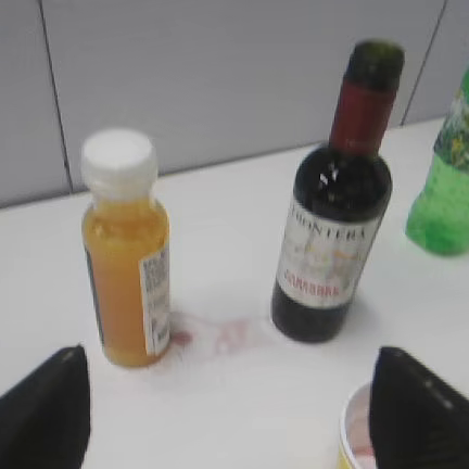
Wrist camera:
(1) For someone facing the lens head-on, which arm, right or left, could reach the bottle at (341, 194) without crossing their body?
Solution: left
(2) Is the bottle at (341, 194) more or less of a hazard to an arm working on the left side of the view than to one on the right?
Solution: less
